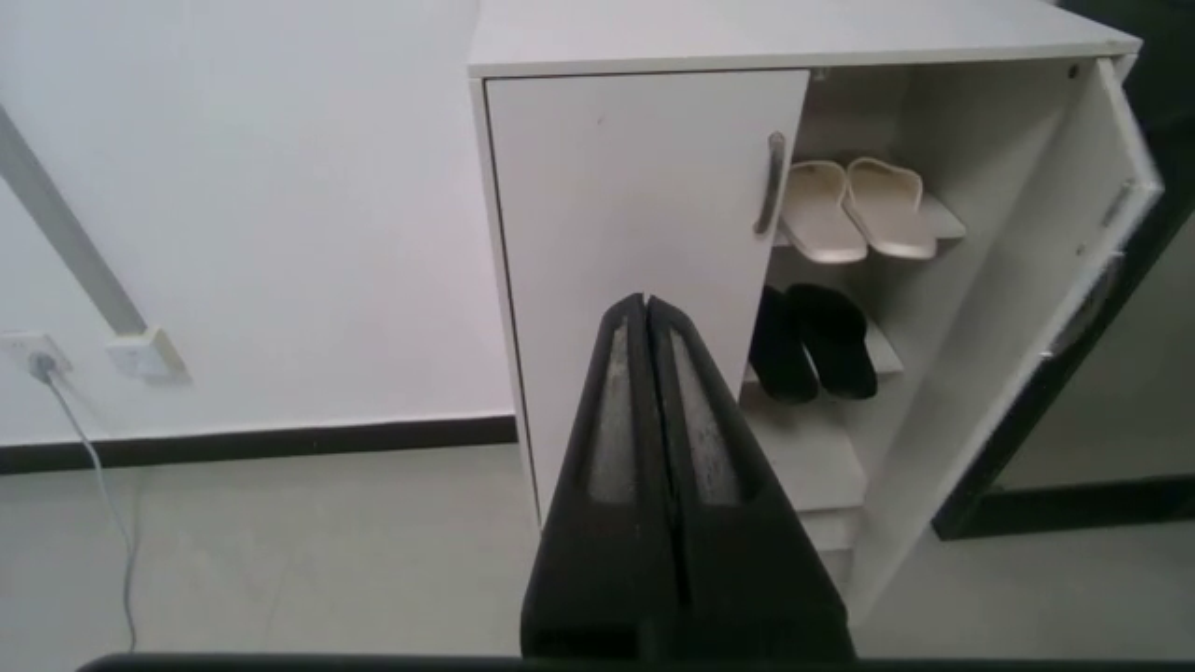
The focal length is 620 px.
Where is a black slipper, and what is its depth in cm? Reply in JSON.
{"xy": [828, 318], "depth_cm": 79.4}
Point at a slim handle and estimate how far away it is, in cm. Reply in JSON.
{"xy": [777, 137], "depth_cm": 46.3}
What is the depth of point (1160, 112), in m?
0.58
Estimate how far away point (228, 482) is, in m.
1.03
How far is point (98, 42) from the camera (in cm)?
62.5
